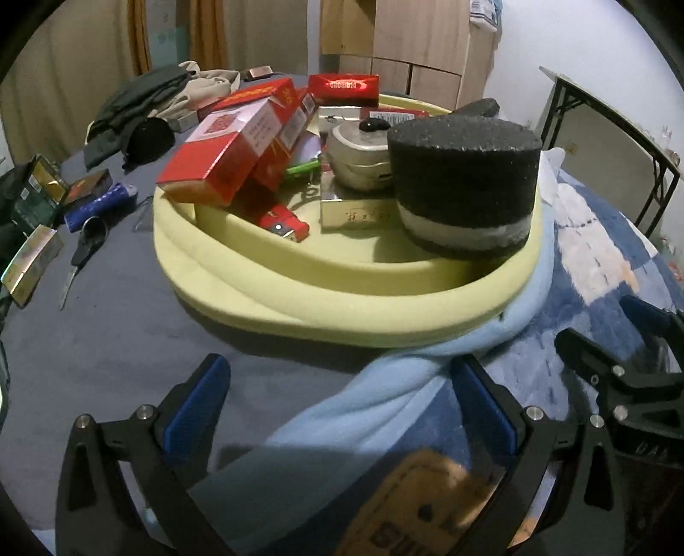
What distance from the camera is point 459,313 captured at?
0.270ft

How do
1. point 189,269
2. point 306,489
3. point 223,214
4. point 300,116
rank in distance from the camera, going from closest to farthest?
point 306,489, point 189,269, point 223,214, point 300,116

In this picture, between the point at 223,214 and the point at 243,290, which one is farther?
the point at 223,214

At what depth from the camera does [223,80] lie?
354mm

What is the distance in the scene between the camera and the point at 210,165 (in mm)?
101

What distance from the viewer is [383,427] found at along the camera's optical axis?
0.280ft

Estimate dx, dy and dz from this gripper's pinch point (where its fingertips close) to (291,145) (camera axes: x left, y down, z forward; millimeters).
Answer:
(31, -121, 19)

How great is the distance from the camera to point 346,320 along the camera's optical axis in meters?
0.081

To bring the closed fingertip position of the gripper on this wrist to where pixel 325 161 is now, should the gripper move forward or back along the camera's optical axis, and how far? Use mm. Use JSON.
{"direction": "forward", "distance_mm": 26}

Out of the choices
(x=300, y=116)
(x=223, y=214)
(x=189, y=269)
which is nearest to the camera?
(x=189, y=269)

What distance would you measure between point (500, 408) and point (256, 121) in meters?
0.164

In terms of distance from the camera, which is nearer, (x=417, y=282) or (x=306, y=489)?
(x=306, y=489)

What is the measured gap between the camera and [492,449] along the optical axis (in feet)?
0.206

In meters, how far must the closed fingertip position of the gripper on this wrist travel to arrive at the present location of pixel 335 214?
0.074

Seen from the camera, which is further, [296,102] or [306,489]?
[296,102]

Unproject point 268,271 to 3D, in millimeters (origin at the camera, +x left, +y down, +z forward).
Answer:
(25, -4, 92)

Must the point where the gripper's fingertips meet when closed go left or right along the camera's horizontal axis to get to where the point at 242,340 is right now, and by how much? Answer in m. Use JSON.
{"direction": "left", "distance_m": 0.045}

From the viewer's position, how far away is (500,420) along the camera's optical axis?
6.3cm

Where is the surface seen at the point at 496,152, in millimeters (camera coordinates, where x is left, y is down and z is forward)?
(-50, -41, 65)

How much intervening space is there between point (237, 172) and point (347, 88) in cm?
11.5

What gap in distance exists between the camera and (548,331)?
0.352 ft

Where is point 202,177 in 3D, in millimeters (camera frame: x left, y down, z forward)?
(61, -46, 99)

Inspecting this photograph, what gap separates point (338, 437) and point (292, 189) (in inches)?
6.21

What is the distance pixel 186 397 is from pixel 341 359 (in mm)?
65

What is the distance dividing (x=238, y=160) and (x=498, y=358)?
15.7 cm

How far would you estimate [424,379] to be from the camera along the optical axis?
9.0 cm
